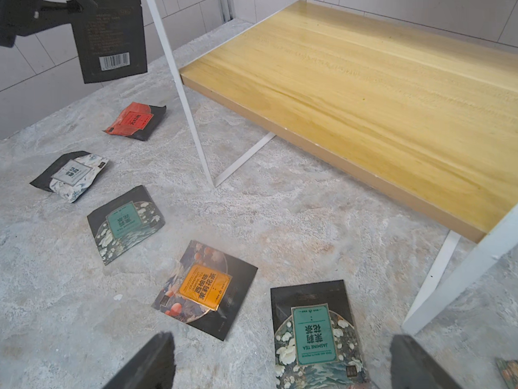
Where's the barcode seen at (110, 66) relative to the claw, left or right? Left.
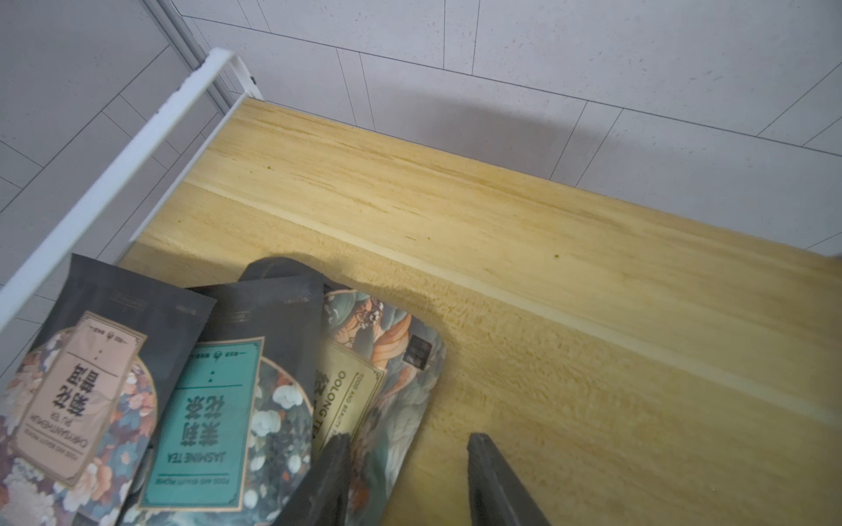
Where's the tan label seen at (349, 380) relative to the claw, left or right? Left.
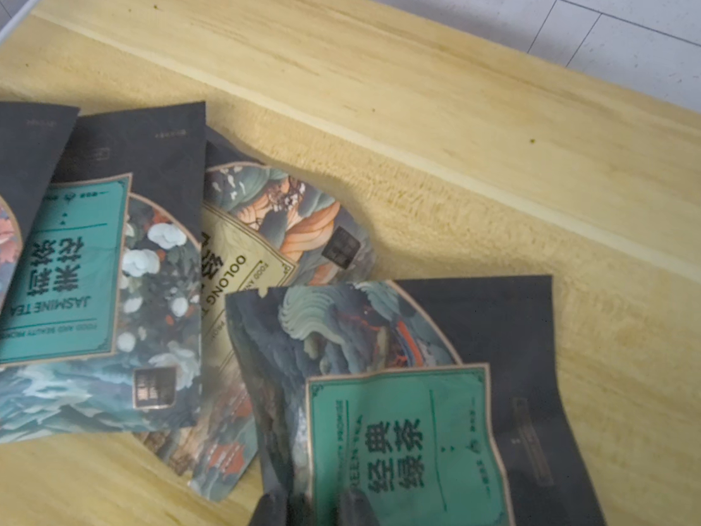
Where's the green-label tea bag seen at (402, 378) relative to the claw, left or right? Right.
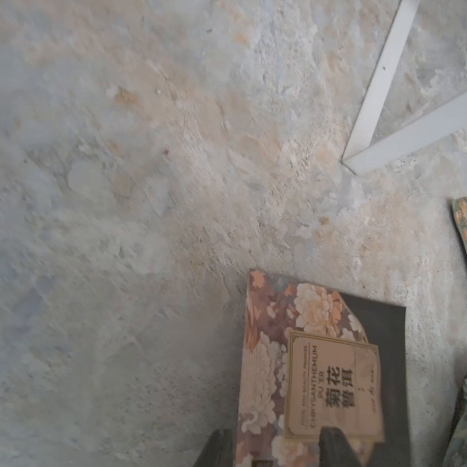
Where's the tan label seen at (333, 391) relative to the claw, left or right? Right.
